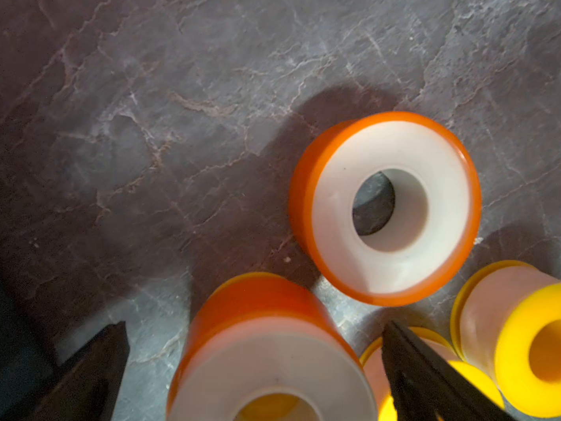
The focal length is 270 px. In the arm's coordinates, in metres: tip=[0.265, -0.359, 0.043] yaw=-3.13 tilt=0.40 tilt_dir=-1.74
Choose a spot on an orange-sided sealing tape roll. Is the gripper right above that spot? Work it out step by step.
Orange-sided sealing tape roll: at (270, 366)
Spot straight below the gripper: (253, 335)
Offset right in the image ≈ 0.004 m
Offset up in the image ≈ -0.001 m
Image right, in the arm's axes = (cos(yaw), sin(yaw)) = (cos(-3.13), sin(-3.13)) = (-1.000, -0.012)
Image up, in the arm's axes = (-sin(yaw), cos(yaw)) = (0.012, -1.000)
Move = offset right × image right + offset up × image up = 0.004 × (-1.000, -0.012) + (-0.001) × (0.012, -1.000) = (-0.004, 0.001) m
Target = tip + move = (0.265, -0.359) + (-0.004, 0.001) = (0.261, -0.358) m
Length of the move = √((-0.004)² + 0.001²) = 0.004 m
Lined up (within 0.02 m)? 0.004 < 0.02, so yes
